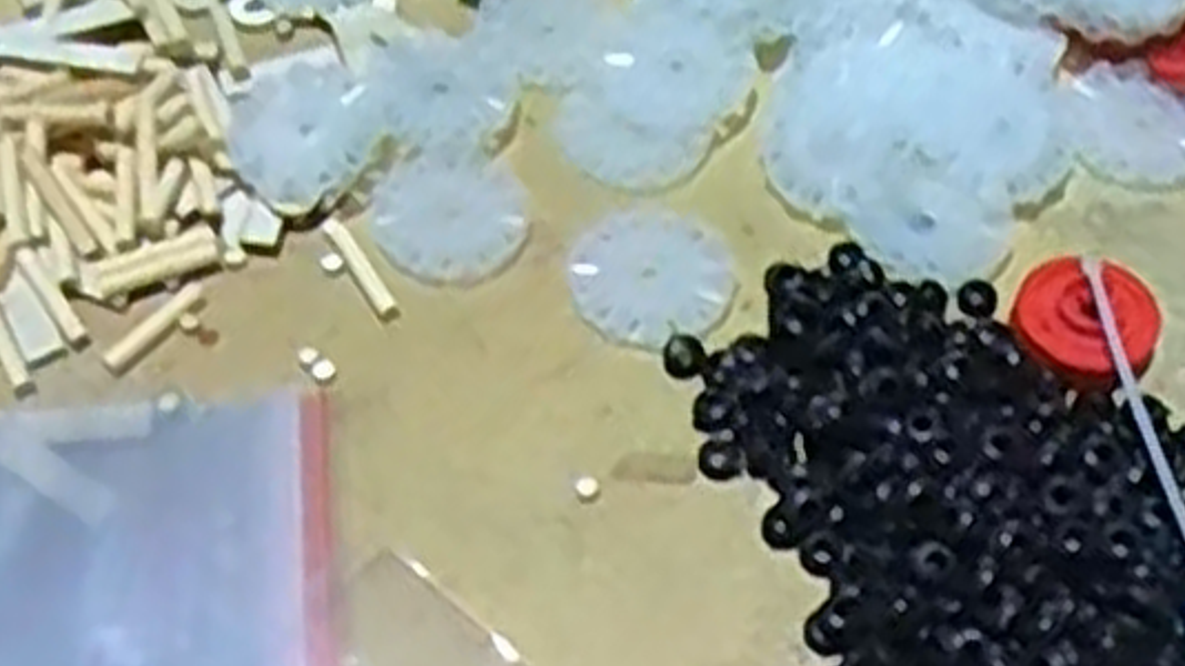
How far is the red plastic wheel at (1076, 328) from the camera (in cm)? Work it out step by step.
Endpoints: (1009, 320), (1162, 320)
Physical size ≈ 3.5 cm
Apparent size = 1162 − 1009 = 153 px
Focal length ≈ 1590 px
Distance = focal length × physical size / apparent size = 1590 × 3.5 / 153 = 36.4 cm
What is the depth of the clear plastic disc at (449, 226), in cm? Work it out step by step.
Endpoints: (369, 218), (529, 218)
Physical size ≈ 4.0 cm
Apparent size = 529 − 369 = 160 px
Distance = focal length × physical size / apparent size = 1590 × 4.0 / 160 = 39.8 cm
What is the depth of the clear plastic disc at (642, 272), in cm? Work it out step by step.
Endpoints: (567, 279), (736, 279)
Physical size ≈ 4.1 cm
Apparent size = 736 − 567 = 169 px
Distance = focal length × physical size / apparent size = 1590 × 4.1 / 169 = 38.6 cm
